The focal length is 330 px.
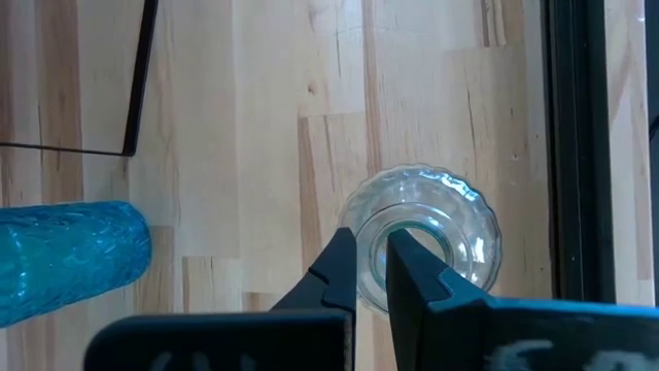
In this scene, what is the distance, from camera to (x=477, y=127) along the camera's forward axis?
17.4cm

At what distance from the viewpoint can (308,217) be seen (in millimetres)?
202

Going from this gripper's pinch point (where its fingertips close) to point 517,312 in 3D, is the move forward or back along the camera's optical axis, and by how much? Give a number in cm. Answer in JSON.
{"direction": "back", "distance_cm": 7.0}

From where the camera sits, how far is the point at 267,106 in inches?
8.11

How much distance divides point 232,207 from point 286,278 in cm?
5.7

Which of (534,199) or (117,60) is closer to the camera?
(534,199)

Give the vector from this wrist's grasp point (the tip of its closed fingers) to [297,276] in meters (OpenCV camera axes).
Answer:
(-0.035, 0.038, 0.097)

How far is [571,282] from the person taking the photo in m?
0.158

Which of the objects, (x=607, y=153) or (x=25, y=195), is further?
(x=25, y=195)

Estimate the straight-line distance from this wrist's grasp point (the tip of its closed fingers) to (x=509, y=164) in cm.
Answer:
10.4

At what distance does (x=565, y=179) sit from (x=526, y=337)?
0.152 metres

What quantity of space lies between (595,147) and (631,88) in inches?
1.12

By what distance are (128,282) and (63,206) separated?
0.215 ft

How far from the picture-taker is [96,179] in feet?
0.801

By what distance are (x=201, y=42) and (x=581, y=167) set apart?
0.750 feet

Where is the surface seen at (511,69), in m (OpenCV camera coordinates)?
(0.089, -0.059, 0.169)

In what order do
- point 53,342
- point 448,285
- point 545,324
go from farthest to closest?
1. point 53,342
2. point 448,285
3. point 545,324

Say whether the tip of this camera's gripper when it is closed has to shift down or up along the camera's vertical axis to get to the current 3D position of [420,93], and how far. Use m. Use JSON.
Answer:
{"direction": "up", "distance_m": 0.069}

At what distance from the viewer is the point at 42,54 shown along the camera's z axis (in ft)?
0.829

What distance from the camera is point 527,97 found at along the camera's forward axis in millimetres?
167

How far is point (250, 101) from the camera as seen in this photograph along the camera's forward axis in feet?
0.685

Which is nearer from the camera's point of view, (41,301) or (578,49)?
(578,49)

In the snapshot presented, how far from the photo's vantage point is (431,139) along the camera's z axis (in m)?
0.181

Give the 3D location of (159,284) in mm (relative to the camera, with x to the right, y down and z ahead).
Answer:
(-125, 70, 233)

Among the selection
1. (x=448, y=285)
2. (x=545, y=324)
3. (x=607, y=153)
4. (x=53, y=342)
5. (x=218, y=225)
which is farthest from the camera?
(x=53, y=342)

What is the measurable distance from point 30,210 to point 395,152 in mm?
208

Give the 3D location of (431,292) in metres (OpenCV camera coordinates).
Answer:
(0.019, 0.021, 0.065)
